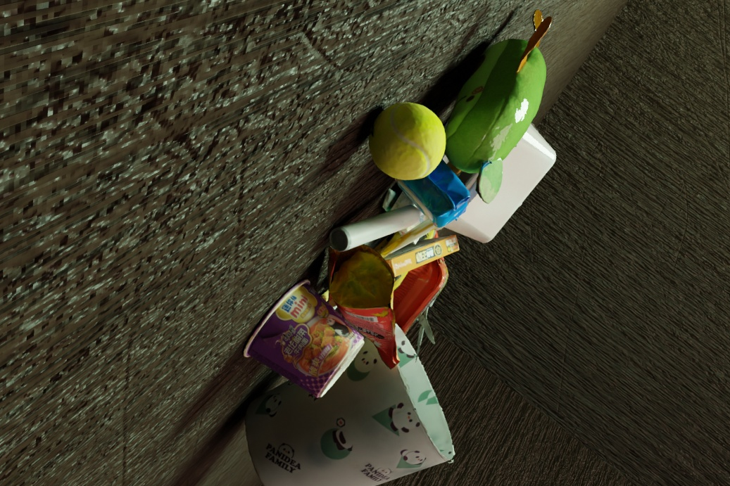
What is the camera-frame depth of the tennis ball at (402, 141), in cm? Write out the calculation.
Opposite edges: (368, 141), (446, 141)
Real size parallel to the image plane ≈ 6.6 cm
Apparent size = 446 - 368 = 78 px
Focal length ≈ 650 px
Distance = focal length · real size / apparent size = 650 · 6.6 / 78 = 55.0 cm
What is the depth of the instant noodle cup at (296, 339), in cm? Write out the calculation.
Opposite edges: (306, 280), (248, 357)
Real size parallel to the image plane ≈ 10.8 cm
Apparent size = √((306 - 248)² + (357 - 280)²) = 96 px
Distance = focal length · real size / apparent size = 650 · 10.8 / 96 = 73.1 cm
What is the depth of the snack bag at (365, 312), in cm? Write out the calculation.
Opposite edges: (379, 253), (385, 363)
Real size parallel to the image plane ≈ 13.6 cm
Apparent size = √((385 - 379)² + (363 - 253)²) = 110 px
Distance = focal length · real size / apparent size = 650 · 13.6 / 110 = 80.4 cm
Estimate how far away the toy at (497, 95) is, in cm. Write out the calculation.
Opposite edges: (540, 10), (462, 172)
Real size parallel to the image plane ≈ 20.2 cm
Apparent size = √((540 - 462)² + (172 - 10)²) = 180 px
Distance = focal length · real size / apparent size = 650 · 20.2 / 180 = 72.9 cm
